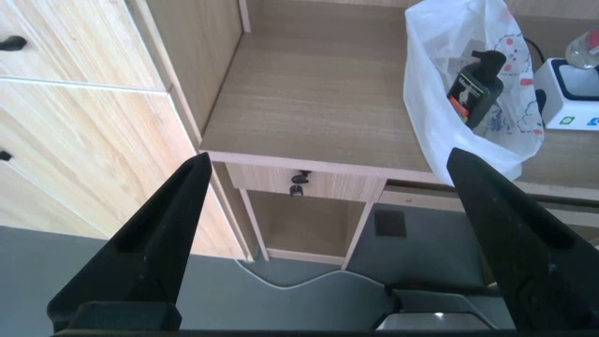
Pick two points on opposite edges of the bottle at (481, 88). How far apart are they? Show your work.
Physical span ≈ 6.8 cm
Endpoints: (459, 73), (497, 98)
Span in pixels = √((497 - 459)² + (98 - 73)²) = 45 px
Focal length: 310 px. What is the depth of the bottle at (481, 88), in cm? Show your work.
Depth = focal length · physical span / span in pixels = 310 · 6.8 / 45 = 46.8 cm
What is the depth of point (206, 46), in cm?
51.0
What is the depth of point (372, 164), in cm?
49.6
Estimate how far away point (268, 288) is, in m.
1.094
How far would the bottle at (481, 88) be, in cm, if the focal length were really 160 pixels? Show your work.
Depth = focal length · physical span / span in pixels = 160 · 6.8 / 45 = 24.2 cm
